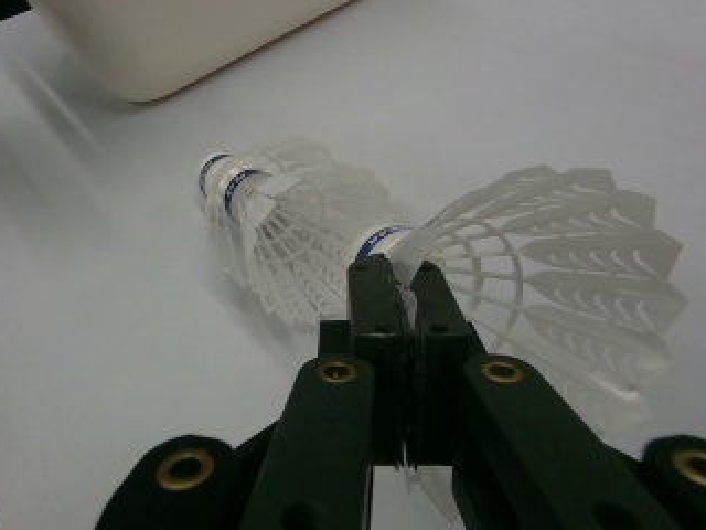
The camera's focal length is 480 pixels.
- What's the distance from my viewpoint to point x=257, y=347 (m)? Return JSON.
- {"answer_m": 0.189}
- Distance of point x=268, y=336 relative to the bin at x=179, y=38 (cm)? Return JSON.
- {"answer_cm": 21.2}
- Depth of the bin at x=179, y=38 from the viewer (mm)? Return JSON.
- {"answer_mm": 295}
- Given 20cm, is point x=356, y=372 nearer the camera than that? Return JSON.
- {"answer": true}
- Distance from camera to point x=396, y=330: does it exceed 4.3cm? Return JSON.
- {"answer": true}
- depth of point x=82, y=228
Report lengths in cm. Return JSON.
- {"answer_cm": 24.8}
